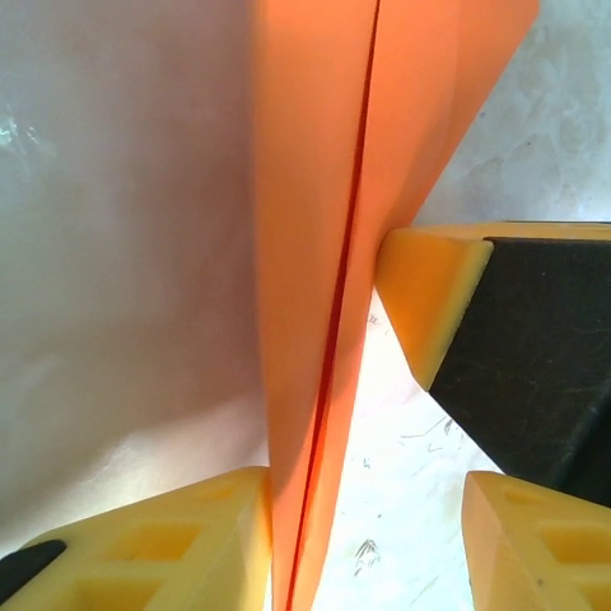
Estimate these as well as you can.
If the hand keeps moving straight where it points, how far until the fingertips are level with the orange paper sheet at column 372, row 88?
2.2 inches
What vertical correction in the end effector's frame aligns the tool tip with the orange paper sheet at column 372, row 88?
2.7 inches up
